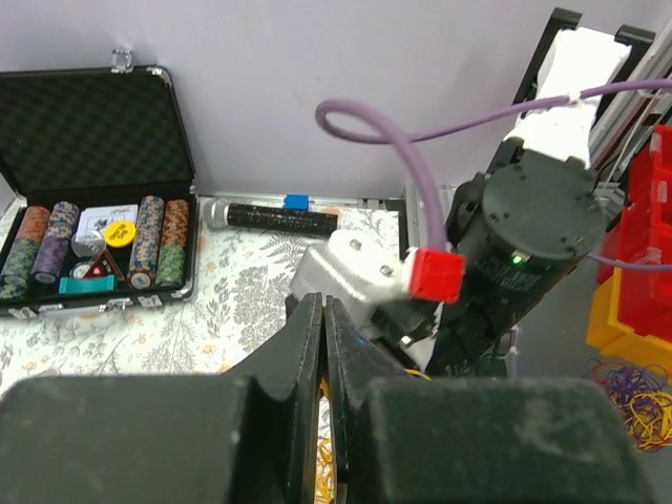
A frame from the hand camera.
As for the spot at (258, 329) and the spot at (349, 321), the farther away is the spot at (258, 329).
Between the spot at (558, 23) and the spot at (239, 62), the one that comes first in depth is the spot at (558, 23).
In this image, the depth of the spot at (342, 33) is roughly 547 mm.
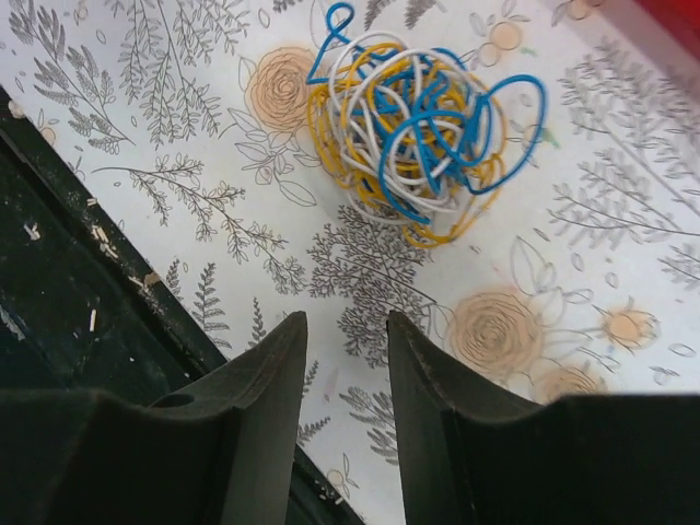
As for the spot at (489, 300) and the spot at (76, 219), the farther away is the spot at (76, 219).
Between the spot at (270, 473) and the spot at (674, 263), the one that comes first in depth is the spot at (270, 473).
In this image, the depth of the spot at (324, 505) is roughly 219 mm.
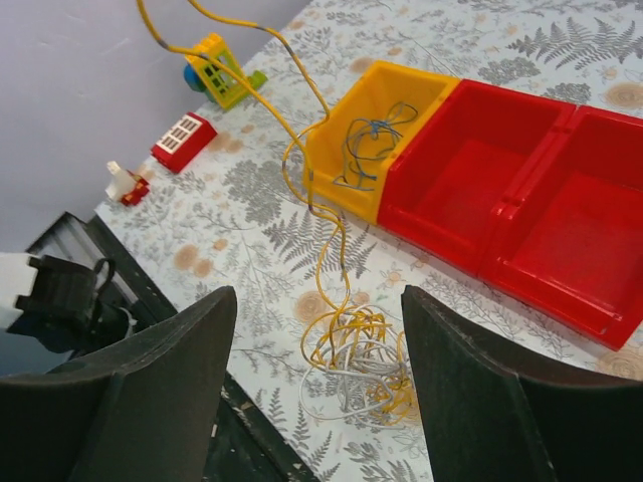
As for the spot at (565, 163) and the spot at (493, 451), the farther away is the spot at (565, 163).
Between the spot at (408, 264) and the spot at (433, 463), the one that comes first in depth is the spot at (433, 463).
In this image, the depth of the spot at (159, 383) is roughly 81 mm.
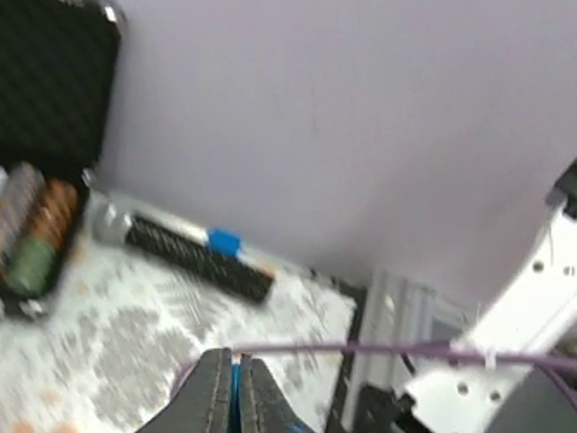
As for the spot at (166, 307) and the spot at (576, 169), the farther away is the spot at (166, 307).
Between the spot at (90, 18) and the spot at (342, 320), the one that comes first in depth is the spot at (90, 18).
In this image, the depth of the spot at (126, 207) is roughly 804 mm.
